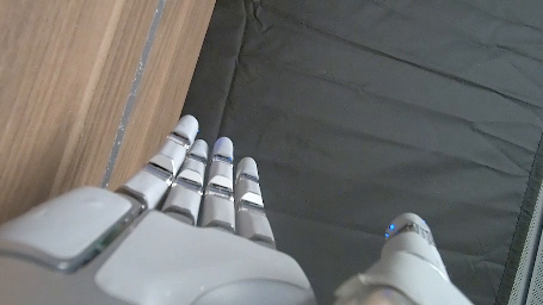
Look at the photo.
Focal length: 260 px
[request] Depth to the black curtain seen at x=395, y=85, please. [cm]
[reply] The black curtain seen at x=395, y=85 is at a depth of 64.3 centimetres.
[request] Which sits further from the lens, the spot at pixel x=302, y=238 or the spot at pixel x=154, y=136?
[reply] Between the spot at pixel x=154, y=136 and the spot at pixel x=302, y=238, the greater distance from the camera belongs to the spot at pixel x=302, y=238.
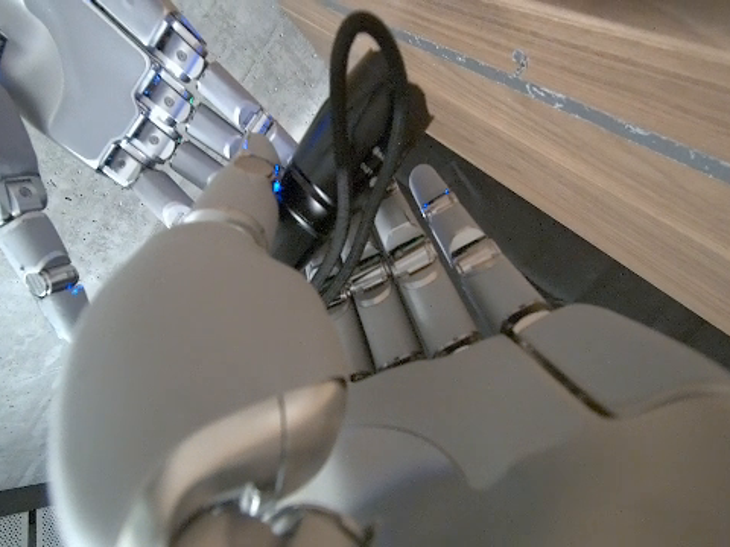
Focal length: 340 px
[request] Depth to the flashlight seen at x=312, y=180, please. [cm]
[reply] The flashlight seen at x=312, y=180 is at a depth of 11.1 centimetres.
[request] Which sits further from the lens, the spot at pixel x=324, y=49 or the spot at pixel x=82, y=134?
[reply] Between the spot at pixel x=82, y=134 and the spot at pixel x=324, y=49, the greater distance from the camera belongs to the spot at pixel x=324, y=49.
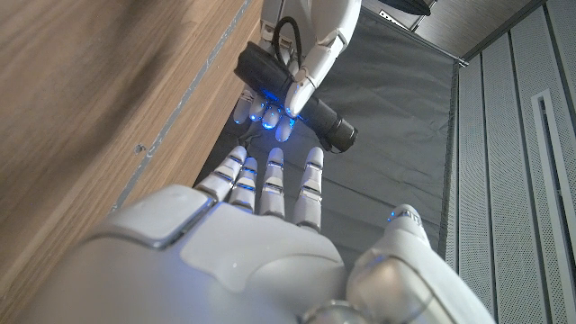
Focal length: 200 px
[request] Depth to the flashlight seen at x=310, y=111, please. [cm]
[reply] The flashlight seen at x=310, y=111 is at a depth of 20.5 centimetres.
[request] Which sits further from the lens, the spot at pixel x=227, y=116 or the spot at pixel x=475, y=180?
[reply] Between the spot at pixel x=475, y=180 and the spot at pixel x=227, y=116, the greater distance from the camera belongs to the spot at pixel x=475, y=180.
